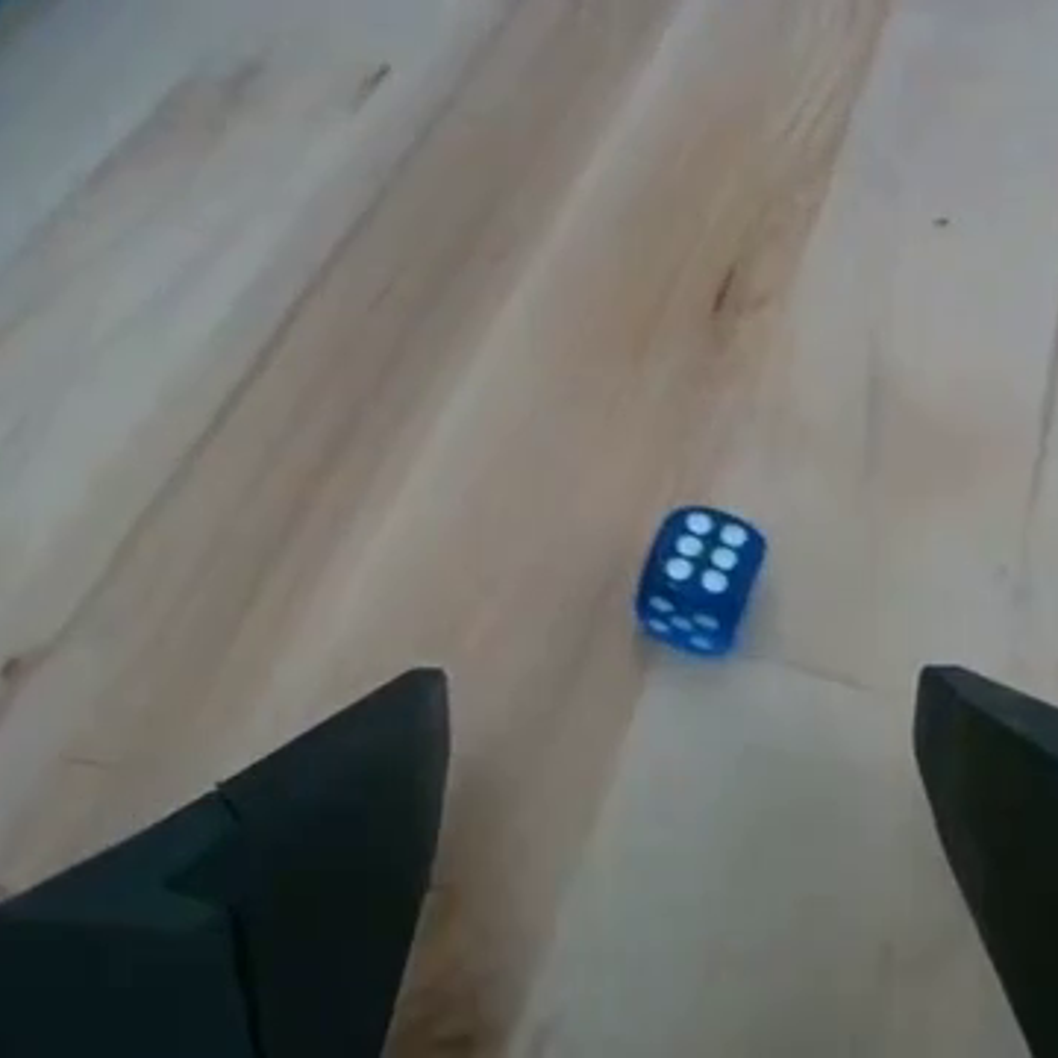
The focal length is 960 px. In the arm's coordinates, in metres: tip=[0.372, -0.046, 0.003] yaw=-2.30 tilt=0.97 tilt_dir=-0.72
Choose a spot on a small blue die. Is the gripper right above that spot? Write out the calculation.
Small blue die: pixel (697, 577)
Where the gripper would land: (691, 743)
Gap right in the image: about 0.001 m
Gap up in the image: about 0.017 m
Image right, in the arm's axes = (cos(yaw), sin(yaw)) = (cos(-2.30), sin(-2.30)) = (-0.666, -0.746)
Image up, in the arm's axes = (-sin(yaw), cos(yaw)) = (0.746, -0.666)
Move = gap right * image right + gap up * image up = 0.001 * (-0.666, -0.746) + 0.017 * (0.746, -0.666) = (0.012, -0.012) m
Target = tip + move = (0.372, -0.046) + (0.012, -0.012) = (0.384, -0.058) m
Distance to move = sqrt(0.012^2 + (-0.012)^2) = 0.017 m
Lined up (within 0.02 m)? 0.017 < 0.02, so yes
